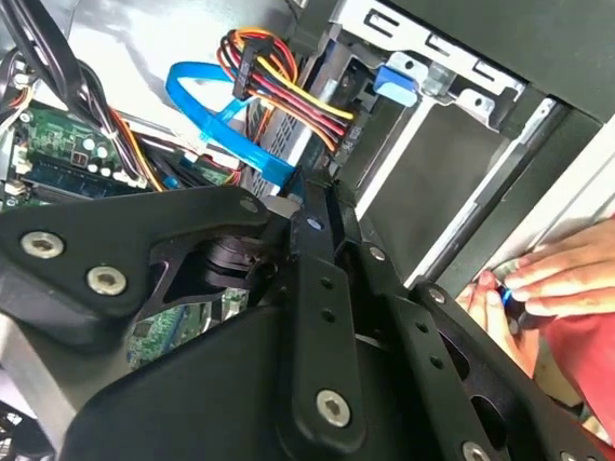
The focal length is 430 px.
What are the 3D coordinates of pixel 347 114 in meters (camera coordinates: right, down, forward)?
(0.016, -0.046, 0.169)

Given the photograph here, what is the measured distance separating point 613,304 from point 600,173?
126 mm

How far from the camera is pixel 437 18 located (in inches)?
5.57

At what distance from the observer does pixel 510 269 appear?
459 mm

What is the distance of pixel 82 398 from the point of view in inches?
2.37

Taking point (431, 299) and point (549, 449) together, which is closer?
point (549, 449)

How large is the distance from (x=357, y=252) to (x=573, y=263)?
0.376 meters

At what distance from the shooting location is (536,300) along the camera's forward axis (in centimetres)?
42.9

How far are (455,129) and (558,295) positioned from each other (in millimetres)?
268

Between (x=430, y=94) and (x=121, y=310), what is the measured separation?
0.151 meters

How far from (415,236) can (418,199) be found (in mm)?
25

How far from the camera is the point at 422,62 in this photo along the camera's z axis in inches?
6.46

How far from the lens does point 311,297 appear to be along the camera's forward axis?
0.274ft

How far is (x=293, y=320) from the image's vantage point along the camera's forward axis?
77 mm

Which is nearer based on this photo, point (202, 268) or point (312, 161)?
point (202, 268)

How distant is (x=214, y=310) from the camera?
1.103 feet

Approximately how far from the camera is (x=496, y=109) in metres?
0.178

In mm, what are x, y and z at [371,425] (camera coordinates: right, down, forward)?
(11, 32, 72)

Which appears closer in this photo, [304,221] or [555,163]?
[304,221]

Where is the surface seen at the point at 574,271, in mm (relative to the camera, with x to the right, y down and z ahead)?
(250, 39, 410)

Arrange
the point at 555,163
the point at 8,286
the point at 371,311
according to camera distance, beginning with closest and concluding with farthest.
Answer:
the point at 8,286
the point at 371,311
the point at 555,163

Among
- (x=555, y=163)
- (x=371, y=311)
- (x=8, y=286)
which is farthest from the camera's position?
(x=555, y=163)

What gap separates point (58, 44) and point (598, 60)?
8.29 inches
